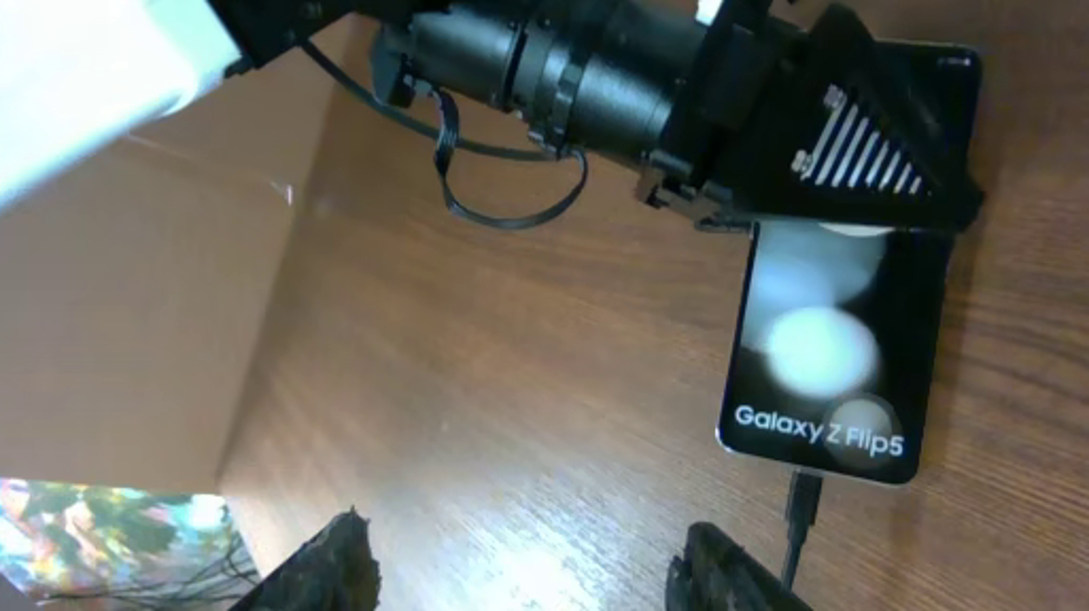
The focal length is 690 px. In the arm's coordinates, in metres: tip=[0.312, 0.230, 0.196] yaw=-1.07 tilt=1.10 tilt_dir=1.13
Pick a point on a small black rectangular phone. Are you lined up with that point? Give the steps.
Small black rectangular phone: at (845, 283)
Going straight down, the gripper lands at: (1023, 562)
Error right in the picture ≈ -0.030 m
Error up in the picture ≈ 0.101 m
Picture right, in the arm's axes = (cos(yaw), sin(yaw)) = (cos(-1.07), sin(-1.07)) = (0.480, -0.877)
Picture up, in the arm's axes = (-sin(yaw), cos(yaw)) = (0.877, 0.480)
Move = error right * picture right + error up * picture up = -0.030 * (0.480, -0.877) + 0.101 * (0.877, 0.480) = (0.074, 0.075) m
Target = tip + move = (0.312, 0.230) + (0.074, 0.075) = (0.386, 0.305) m
Length of the move = sqrt(0.074^2 + 0.075^2) = 0.105 m
Lined up (within 0.02 m)? 0.105 >= 0.02, so no
